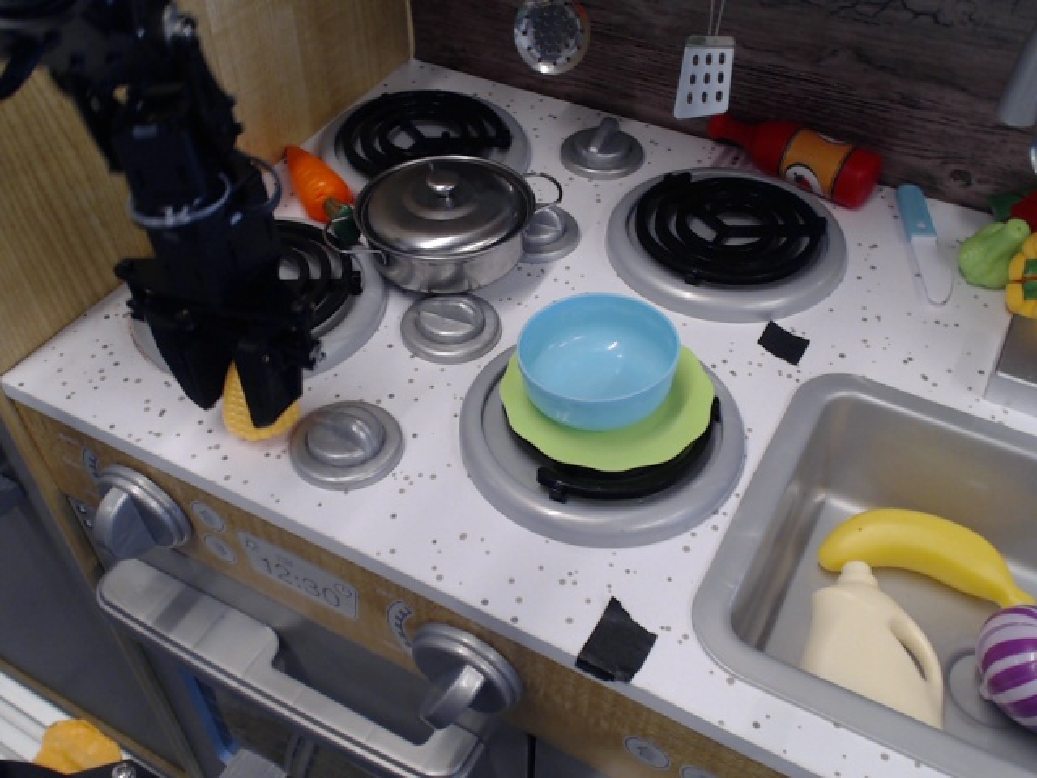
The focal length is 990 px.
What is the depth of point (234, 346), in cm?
41.5
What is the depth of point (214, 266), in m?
0.397
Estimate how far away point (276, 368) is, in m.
0.422
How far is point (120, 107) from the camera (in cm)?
37.0
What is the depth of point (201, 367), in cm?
45.3
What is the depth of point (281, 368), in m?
0.426
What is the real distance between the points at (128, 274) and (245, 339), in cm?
6.4
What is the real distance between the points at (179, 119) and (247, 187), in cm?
4.8
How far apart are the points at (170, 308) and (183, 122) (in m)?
0.100
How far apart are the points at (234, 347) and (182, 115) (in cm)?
9.8
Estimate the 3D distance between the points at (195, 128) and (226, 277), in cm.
6.2
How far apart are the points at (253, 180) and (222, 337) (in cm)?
7.0
